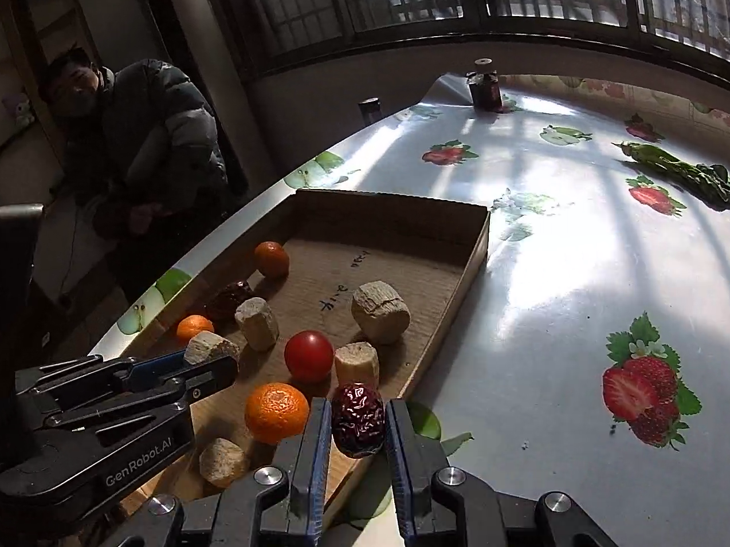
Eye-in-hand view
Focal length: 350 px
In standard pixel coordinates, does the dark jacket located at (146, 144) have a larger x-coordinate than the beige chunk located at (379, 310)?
no
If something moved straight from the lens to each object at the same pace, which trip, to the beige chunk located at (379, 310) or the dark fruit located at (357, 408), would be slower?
the beige chunk
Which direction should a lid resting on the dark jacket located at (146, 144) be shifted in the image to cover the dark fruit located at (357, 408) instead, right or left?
right
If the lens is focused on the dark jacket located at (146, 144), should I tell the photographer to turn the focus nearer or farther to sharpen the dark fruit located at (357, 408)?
nearer
